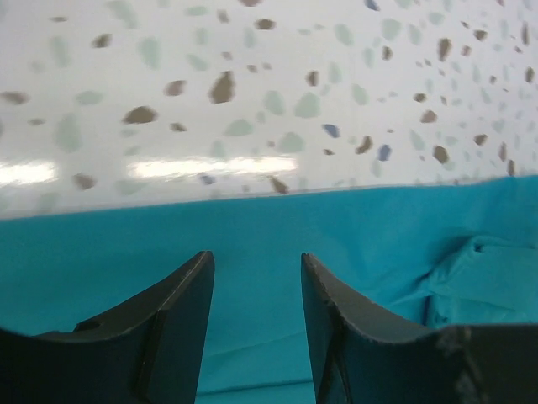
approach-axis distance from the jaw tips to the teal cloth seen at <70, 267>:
1.7 centimeters
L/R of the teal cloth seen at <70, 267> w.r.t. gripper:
left
